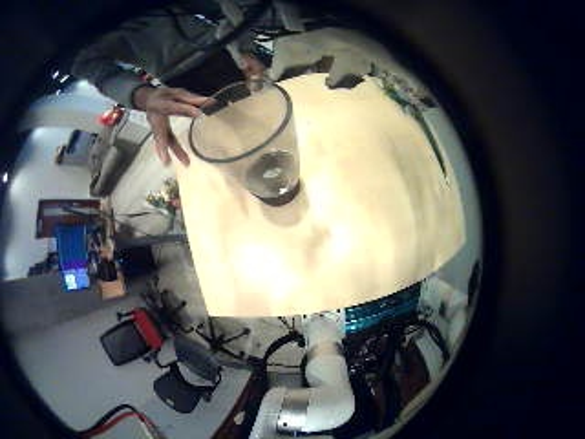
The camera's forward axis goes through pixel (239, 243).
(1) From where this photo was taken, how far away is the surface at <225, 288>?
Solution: Around 42.6 centimetres
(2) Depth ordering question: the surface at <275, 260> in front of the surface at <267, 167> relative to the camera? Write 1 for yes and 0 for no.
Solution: 0
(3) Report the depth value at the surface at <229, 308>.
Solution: Around 42.9 centimetres
